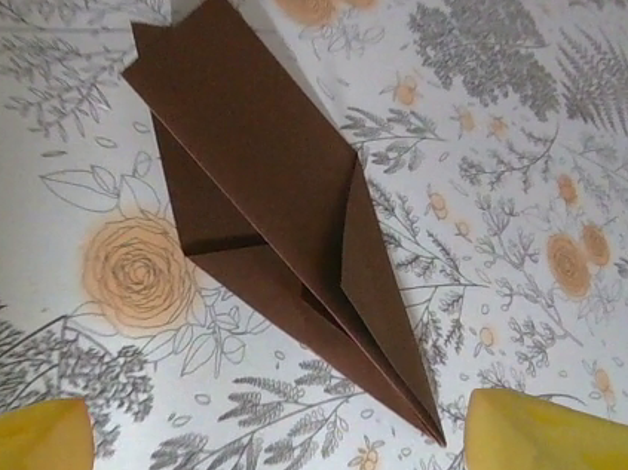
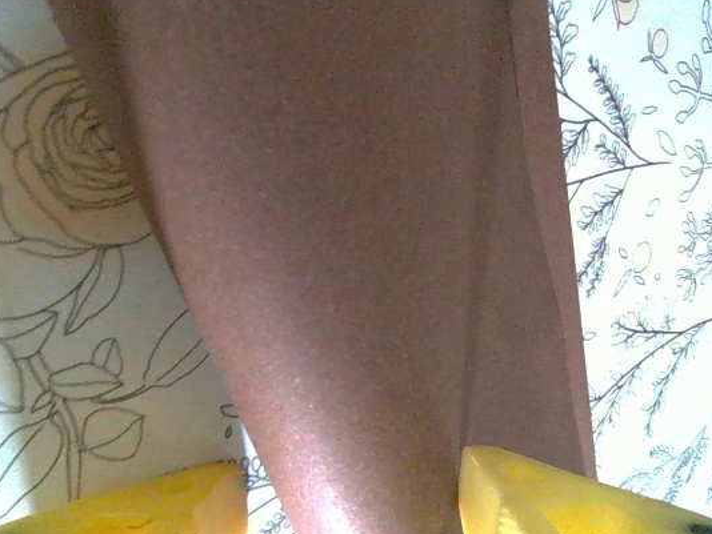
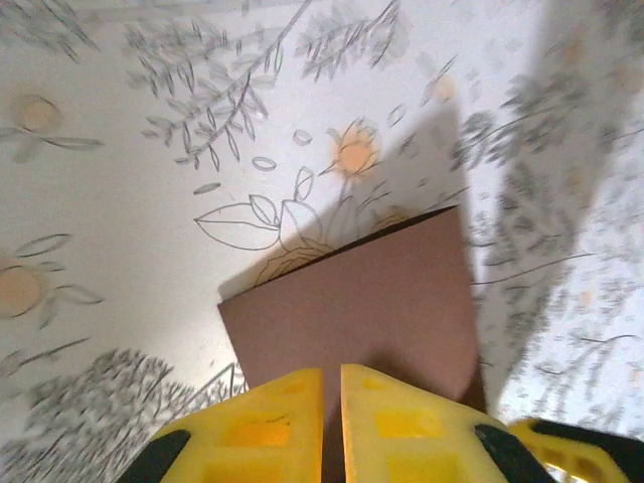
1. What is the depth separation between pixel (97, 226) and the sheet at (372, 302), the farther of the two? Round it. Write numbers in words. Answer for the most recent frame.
four centimetres
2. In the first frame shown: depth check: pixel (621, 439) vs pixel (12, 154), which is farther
pixel (12, 154)
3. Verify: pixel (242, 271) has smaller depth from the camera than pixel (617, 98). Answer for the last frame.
yes
